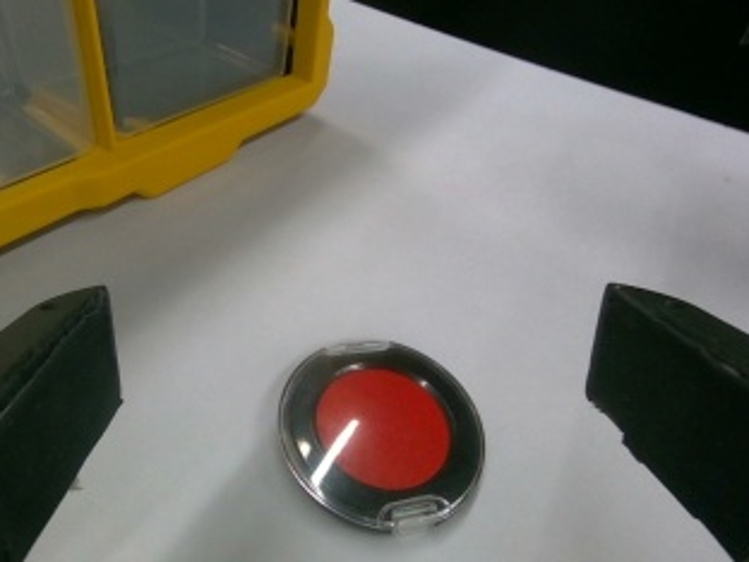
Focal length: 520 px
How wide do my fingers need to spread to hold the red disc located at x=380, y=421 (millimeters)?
~40 mm
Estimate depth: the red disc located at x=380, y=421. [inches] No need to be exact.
~6 in
